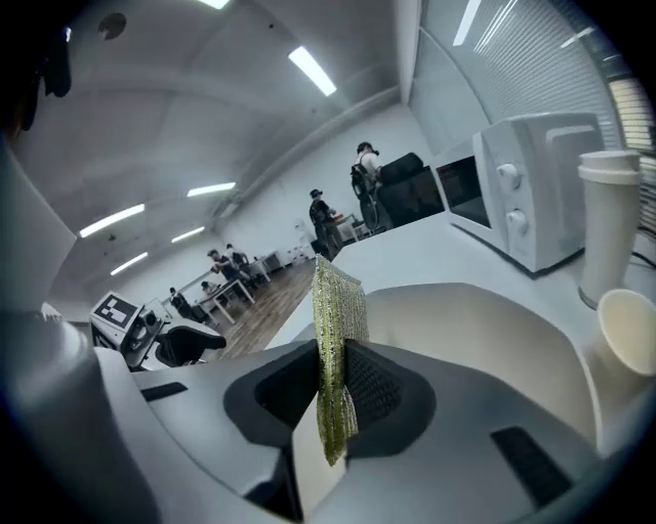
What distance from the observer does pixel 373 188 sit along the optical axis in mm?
1730

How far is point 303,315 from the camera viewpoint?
1.473ft

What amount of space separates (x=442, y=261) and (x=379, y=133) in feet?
12.147

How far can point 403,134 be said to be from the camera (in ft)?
8.237

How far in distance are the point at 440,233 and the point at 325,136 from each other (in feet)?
13.110

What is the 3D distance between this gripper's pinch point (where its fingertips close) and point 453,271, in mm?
339

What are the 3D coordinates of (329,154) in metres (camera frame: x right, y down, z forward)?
(-0.099, -2.629, 3.279)

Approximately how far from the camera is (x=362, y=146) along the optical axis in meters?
1.677

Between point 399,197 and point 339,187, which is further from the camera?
point 339,187

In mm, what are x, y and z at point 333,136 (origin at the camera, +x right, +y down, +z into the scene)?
(-1, -2990, 3065)

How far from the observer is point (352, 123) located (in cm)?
279.4

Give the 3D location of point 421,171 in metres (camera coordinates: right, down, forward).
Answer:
(0.642, -0.672, 0.949)

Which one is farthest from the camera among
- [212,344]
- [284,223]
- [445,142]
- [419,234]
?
[284,223]

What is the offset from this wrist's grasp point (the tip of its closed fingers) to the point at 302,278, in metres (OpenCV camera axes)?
(-0.659, 0.284, 3.210)

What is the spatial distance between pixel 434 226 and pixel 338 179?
136.23 inches

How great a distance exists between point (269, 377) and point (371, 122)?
13.597 feet

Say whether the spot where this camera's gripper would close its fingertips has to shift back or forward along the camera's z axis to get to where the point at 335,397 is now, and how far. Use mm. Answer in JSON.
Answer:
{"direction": "back", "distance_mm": 27}

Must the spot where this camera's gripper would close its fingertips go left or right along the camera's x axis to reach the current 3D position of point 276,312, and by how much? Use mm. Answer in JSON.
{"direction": "left", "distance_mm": 938}

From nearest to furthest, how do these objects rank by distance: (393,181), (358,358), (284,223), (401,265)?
(358,358)
(401,265)
(393,181)
(284,223)

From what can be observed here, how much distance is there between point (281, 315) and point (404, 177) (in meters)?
2.313

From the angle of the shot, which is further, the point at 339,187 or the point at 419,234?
the point at 339,187

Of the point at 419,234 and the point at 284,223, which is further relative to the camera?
the point at 284,223

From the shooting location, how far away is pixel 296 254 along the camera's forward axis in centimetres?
480.5

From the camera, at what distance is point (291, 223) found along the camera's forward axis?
444.9 cm

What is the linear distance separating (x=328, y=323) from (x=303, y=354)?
23 millimetres

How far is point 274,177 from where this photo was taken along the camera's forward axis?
4.033m

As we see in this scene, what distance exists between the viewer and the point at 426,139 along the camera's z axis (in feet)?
7.549
